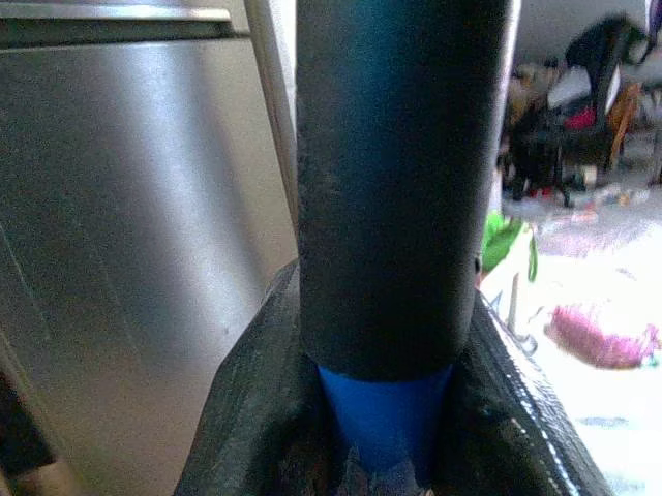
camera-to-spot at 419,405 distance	5.9 cm
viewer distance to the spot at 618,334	125.4 cm
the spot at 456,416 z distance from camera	6.1 cm
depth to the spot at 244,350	6.4 cm
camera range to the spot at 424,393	5.9 cm
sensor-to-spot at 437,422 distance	6.3 cm
